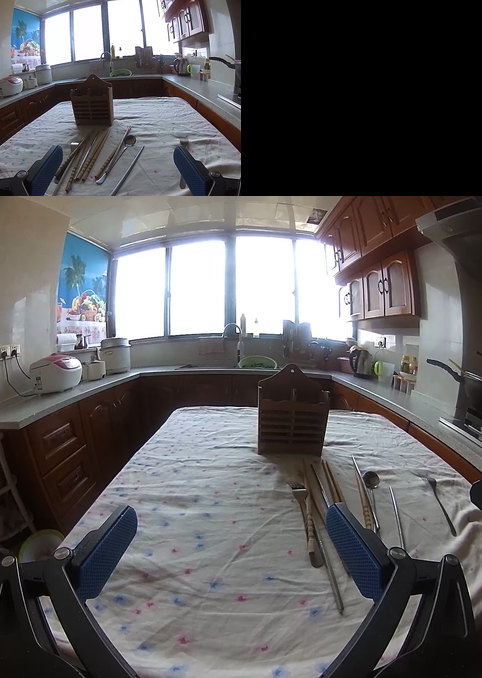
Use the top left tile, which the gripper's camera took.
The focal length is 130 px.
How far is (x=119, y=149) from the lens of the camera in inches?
12.98

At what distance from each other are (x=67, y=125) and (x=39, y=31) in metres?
2.630

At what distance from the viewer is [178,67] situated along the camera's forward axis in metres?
1.565

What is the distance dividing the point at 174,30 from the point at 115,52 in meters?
1.006

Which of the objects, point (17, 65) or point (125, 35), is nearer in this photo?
point (17, 65)

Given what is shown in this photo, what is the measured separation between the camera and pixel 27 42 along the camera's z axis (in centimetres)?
179.4

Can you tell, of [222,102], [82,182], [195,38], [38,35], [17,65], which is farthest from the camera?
[38,35]

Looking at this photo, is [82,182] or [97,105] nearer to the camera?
[82,182]

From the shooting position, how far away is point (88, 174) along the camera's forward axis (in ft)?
0.786

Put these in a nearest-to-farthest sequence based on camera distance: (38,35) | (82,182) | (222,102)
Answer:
(82,182)
(222,102)
(38,35)

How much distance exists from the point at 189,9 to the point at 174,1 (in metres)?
0.206

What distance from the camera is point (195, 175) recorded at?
65mm

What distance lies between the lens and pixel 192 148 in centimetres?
29.4

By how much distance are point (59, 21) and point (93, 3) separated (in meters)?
0.763

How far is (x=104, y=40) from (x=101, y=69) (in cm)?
55.5

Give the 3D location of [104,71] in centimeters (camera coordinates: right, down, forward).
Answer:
(-25.1, -43.7, 212.3)

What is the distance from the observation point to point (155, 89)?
1.577 meters

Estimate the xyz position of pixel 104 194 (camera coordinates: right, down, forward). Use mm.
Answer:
(-29, 173, 189)

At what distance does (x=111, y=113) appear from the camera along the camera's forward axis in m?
0.489

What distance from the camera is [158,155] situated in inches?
11.61

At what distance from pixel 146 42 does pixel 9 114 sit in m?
2.226

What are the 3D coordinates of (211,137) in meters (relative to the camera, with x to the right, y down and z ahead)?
(0.279, 0.117, 0.322)

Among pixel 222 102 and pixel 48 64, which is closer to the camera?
pixel 222 102
